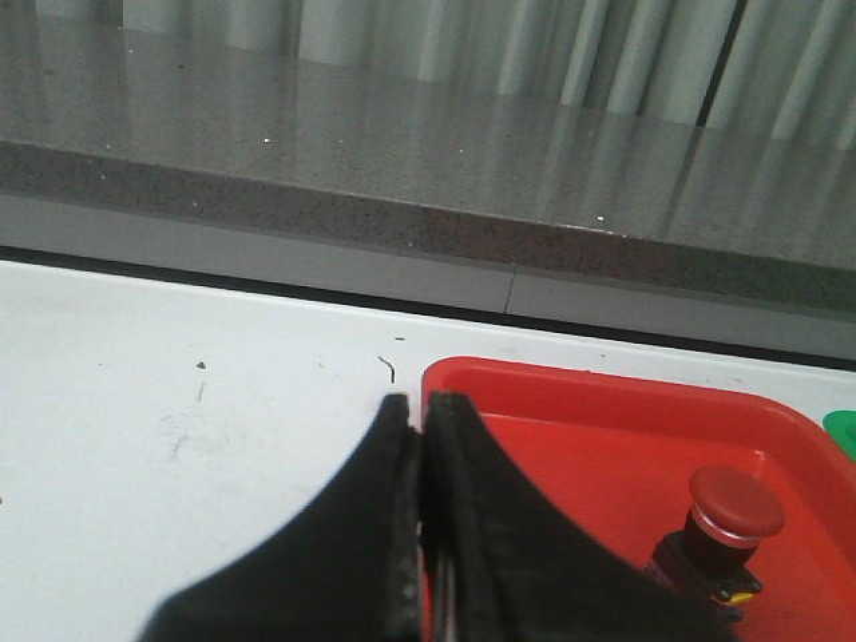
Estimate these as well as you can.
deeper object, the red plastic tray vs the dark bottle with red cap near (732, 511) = the red plastic tray
